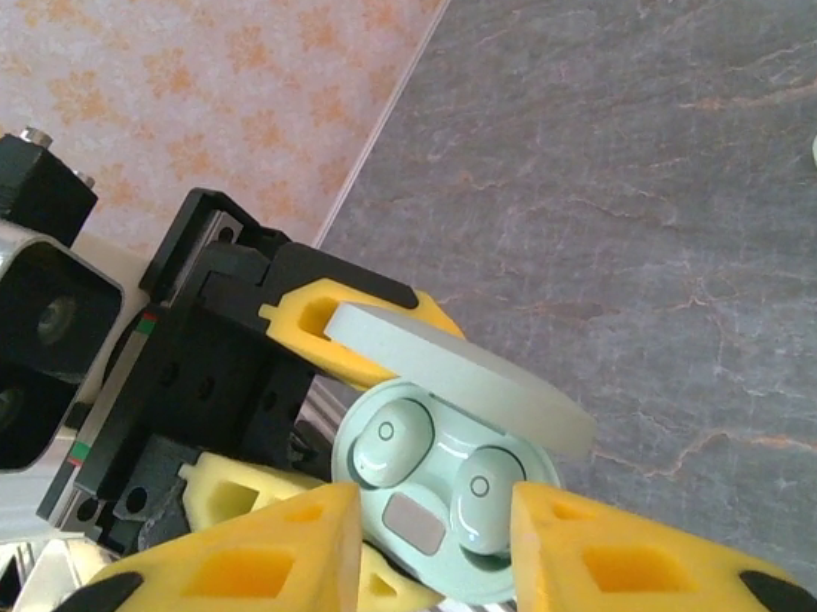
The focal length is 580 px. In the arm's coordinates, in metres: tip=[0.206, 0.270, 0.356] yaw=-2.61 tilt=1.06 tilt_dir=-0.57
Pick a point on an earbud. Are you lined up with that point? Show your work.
Earbud: pixel (394, 440)
Where the gripper would land if lowered straight down: (804, 545)
Error right in the image ≈ -0.030 m
Error up in the image ≈ 0.018 m
Image right, in the arm's axes = (cos(yaw), sin(yaw)) = (cos(-2.61), sin(-2.61)) = (-0.862, -0.507)
Image up, in the arm's axes = (-sin(yaw), cos(yaw)) = (0.507, -0.862)
Move = error right · image right + error up · image up = -0.030 · (-0.862, -0.507) + 0.018 · (0.507, -0.862) = (0.035, 0.000) m
Goal = tip + move = (0.206, 0.270) + (0.035, 0.000) = (0.241, 0.270) m
Distance to move = √(0.035² + 0.000²) = 0.035 m
Lined up (within 0.02 m)? 0.035 ≥ 0.02, so no
